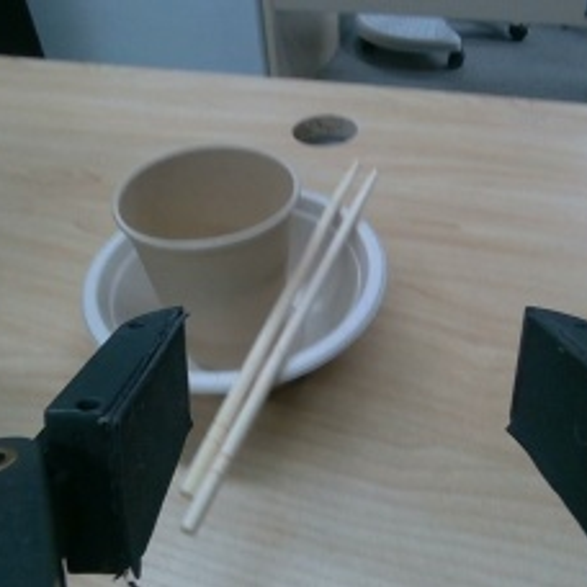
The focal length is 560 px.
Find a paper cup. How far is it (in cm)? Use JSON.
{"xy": [204, 202], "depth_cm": 26.0}
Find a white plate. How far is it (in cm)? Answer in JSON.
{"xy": [119, 294], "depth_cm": 27.3}
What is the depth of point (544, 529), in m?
0.208
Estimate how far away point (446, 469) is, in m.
0.228
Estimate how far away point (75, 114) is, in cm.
48.3
